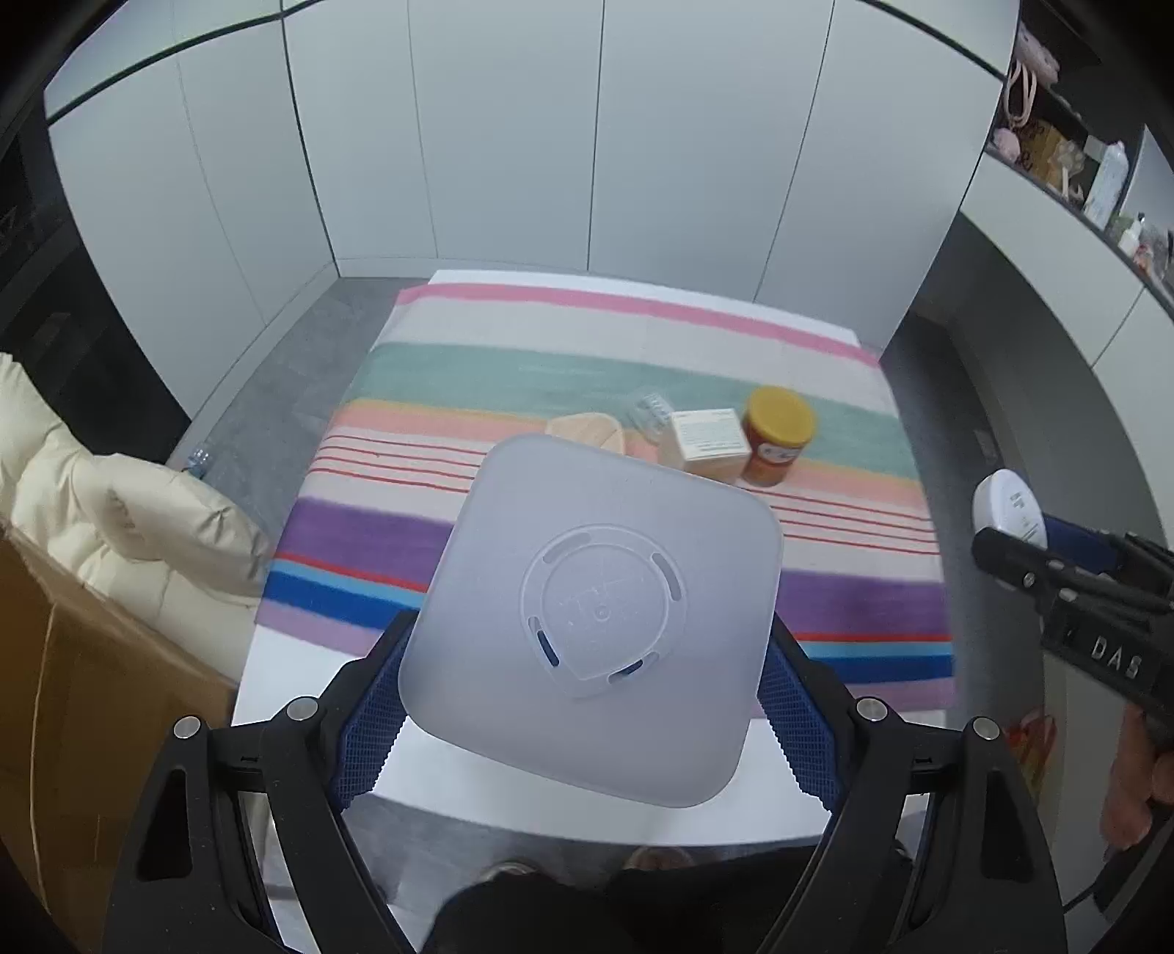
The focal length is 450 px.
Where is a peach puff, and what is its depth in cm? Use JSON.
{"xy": [588, 430], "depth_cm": 35.1}
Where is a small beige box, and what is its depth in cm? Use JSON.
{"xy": [709, 437], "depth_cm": 31.0}
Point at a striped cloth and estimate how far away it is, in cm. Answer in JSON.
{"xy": [441, 368], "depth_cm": 40.7}
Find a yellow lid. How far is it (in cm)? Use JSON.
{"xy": [778, 437], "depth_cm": 30.3}
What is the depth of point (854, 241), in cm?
85.5
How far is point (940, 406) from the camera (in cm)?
110.8
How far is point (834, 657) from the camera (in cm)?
27.8
